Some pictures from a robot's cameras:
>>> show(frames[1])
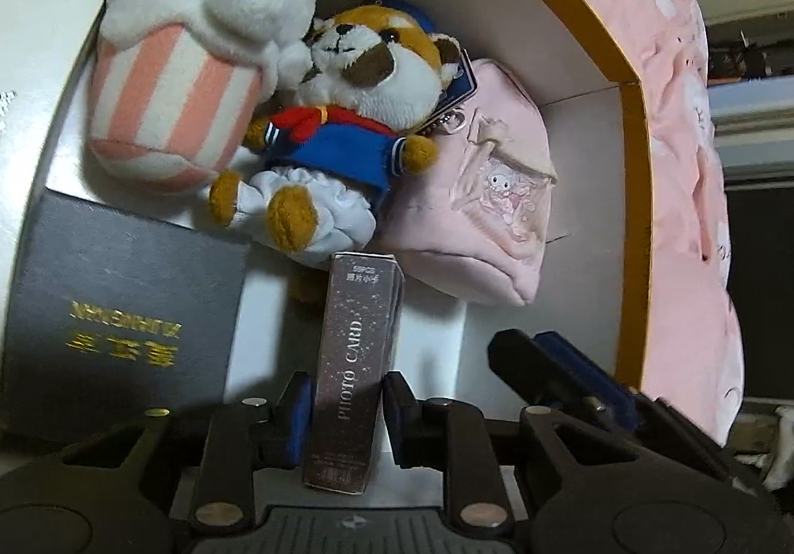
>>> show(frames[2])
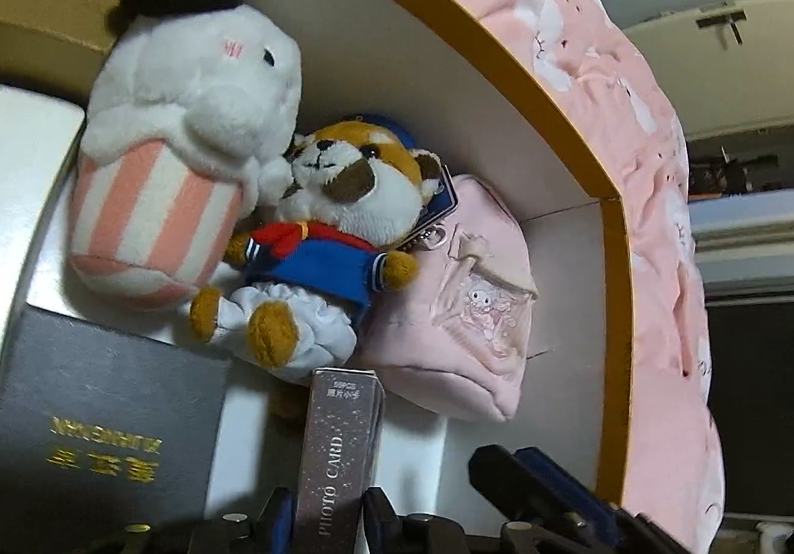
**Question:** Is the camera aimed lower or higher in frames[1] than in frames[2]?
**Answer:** lower

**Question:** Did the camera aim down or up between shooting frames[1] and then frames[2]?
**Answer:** up

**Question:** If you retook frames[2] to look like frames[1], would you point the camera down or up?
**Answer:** down

